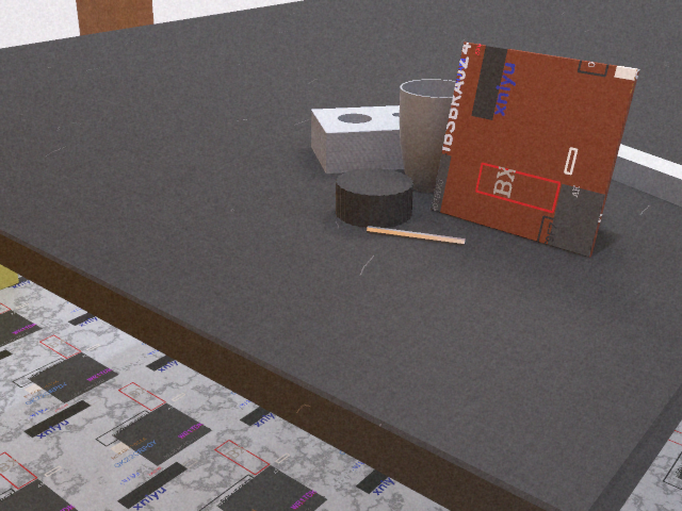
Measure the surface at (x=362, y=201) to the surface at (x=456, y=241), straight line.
7.0 cm

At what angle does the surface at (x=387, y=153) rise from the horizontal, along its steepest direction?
90 degrees

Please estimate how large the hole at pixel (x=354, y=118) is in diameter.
2.9 cm

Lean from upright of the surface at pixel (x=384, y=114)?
90 degrees

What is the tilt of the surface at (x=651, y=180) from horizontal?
90 degrees

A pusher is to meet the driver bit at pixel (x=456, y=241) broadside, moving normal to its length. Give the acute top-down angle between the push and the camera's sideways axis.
74 degrees

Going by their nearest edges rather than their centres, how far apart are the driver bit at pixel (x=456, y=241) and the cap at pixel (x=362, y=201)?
0.4 cm

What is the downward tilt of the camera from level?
26 degrees

